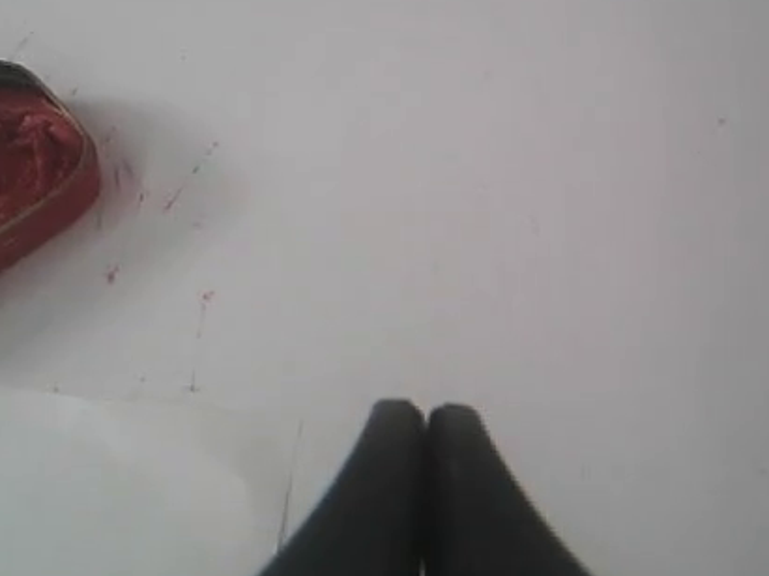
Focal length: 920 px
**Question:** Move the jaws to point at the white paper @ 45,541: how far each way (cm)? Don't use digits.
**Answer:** left: thirteen centimetres and down: thirteen centimetres

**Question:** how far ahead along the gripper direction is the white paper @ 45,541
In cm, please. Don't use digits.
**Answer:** fifteen centimetres

